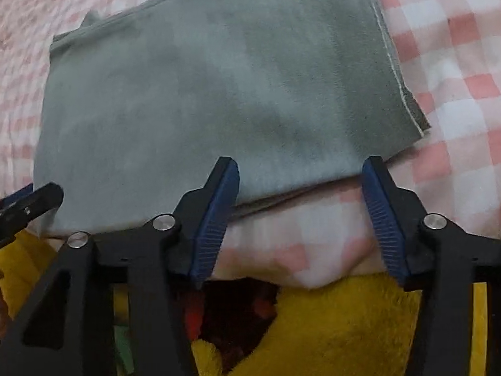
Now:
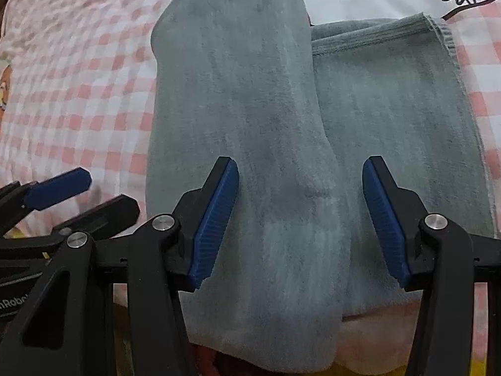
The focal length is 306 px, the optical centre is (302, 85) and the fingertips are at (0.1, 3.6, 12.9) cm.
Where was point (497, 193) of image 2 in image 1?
[419, 70]
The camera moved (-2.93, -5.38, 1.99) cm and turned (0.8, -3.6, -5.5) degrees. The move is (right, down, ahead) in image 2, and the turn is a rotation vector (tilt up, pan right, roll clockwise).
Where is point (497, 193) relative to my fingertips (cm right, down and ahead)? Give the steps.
In image 1: (419, 70)
Lens distortion: too large to triangulate
Depth: about 12.3 cm
Right of the camera: about 9.7 cm
Down from the camera: about 5.4 cm
Offset = (right, down, depth) - fingertips = (9.7, 5.4, 12.3) - (0.1, 3.6, 12.9) = (9.6, 1.8, -0.6) cm
Would closing now pinch that exact spot? no
